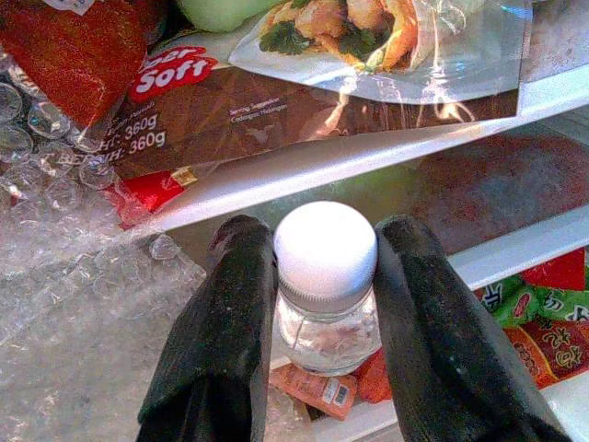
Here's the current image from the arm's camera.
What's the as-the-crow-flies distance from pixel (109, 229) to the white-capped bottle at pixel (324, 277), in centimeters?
9.6 cm
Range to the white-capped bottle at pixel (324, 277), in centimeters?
9.0 cm
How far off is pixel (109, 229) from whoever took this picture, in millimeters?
143 mm
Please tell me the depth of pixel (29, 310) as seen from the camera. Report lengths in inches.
5.6 in
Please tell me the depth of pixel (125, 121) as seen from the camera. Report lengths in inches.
6.3 in
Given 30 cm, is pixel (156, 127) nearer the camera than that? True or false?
true
